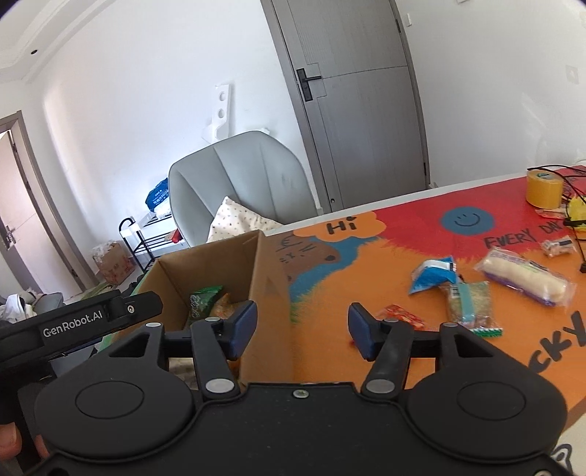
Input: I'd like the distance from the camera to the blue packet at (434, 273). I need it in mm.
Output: 281 millimetres.
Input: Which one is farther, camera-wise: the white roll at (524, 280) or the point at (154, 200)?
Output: The point at (154, 200).
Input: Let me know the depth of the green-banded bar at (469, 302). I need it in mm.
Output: 235 millimetres.
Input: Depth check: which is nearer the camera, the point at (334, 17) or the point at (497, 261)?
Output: The point at (497, 261).
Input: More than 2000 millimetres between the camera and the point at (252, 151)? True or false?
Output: False.
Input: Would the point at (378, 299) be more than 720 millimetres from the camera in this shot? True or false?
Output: False.
